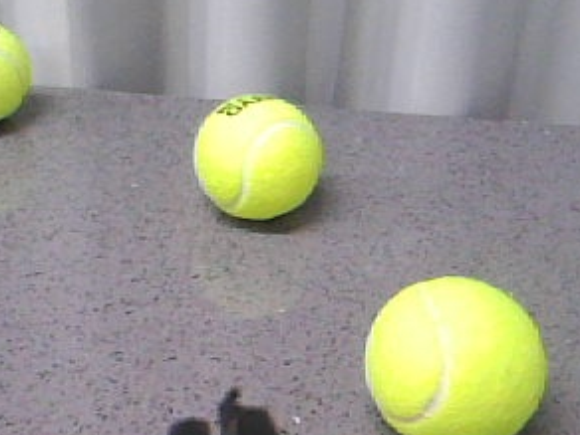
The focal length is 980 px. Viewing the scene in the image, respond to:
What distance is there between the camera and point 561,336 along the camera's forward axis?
459 mm

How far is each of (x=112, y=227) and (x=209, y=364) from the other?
0.403 ft

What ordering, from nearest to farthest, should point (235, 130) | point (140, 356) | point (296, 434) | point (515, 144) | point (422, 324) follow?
point (422, 324) < point (296, 434) < point (140, 356) < point (235, 130) < point (515, 144)

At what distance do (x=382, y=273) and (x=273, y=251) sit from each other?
0.185 ft

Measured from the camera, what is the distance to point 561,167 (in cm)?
60.3

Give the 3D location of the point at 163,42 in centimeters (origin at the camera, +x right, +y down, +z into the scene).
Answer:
(-8.9, -12.4, 68.9)

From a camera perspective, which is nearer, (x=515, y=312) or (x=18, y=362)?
(x=515, y=312)

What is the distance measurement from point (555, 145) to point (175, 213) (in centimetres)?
25.1

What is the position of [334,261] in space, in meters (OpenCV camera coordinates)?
(0.022, 0.022, 0.500)

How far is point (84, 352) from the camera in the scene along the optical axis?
0.425 metres

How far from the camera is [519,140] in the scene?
632mm

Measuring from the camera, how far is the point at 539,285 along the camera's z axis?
1.623 feet

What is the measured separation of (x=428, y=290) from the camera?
14.93 inches

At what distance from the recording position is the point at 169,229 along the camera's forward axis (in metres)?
0.515

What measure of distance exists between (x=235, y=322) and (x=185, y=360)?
0.036 metres

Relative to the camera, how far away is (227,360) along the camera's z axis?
42.7 centimetres

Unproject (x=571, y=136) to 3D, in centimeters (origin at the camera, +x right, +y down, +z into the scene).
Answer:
(17.7, -5.2, 64.2)

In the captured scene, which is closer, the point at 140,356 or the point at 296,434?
the point at 296,434

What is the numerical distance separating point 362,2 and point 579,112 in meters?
0.166

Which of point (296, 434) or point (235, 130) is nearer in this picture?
point (296, 434)

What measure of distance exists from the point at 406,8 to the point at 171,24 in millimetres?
161

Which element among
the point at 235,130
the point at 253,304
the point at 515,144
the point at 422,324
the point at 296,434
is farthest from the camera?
the point at 515,144

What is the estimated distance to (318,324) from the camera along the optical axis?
0.454m
